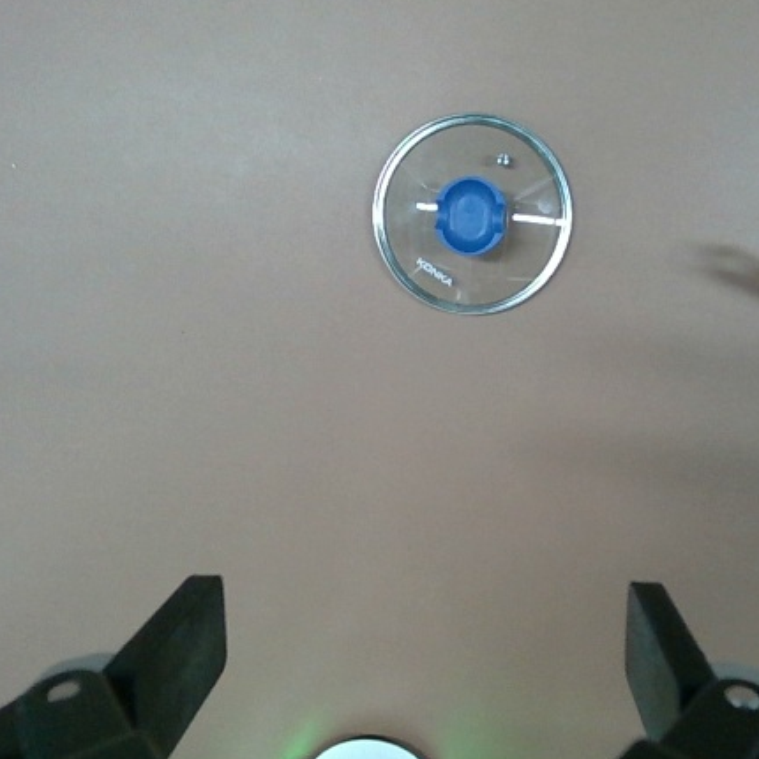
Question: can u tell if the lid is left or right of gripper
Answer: Right.

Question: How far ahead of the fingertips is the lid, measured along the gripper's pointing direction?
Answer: 15.5 inches.

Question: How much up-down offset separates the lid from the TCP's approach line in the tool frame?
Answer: Up 5.0 inches.

